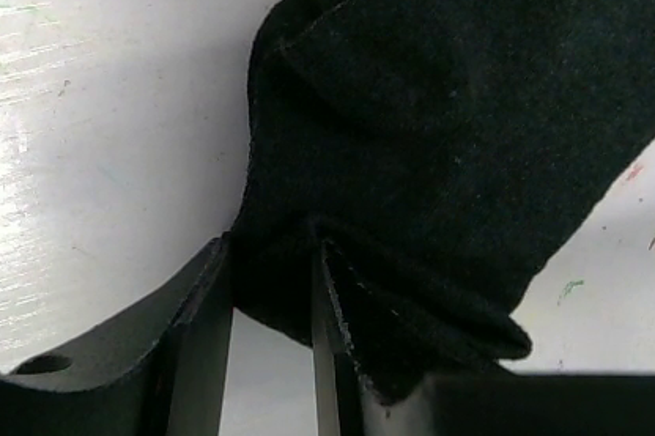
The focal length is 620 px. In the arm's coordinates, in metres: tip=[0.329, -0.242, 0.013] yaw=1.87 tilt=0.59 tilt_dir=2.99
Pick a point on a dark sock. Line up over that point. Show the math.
Dark sock: at (449, 104)
Where the gripper would land: (270, 251)
Error right in the image ≈ 0.041 m
Error up in the image ≈ 0.035 m
Image right, in the arm's axes = (cos(yaw), sin(yaw)) = (cos(1.87), sin(1.87)) = (-0.295, 0.956)
Image up, in the arm's axes = (-sin(yaw), cos(yaw)) = (-0.956, -0.295)
Move = error right × image right + error up × image up = 0.041 × (-0.295, 0.956) + 0.035 × (-0.956, -0.295) = (-0.046, 0.029) m
Goal = tip + move = (0.329, -0.242) + (-0.046, 0.029) = (0.283, -0.213) m
Length of the move = √((-0.046)² + 0.029²) = 0.054 m
Already lined up (within 0.02 m)? 0.054 ≥ 0.02, so no
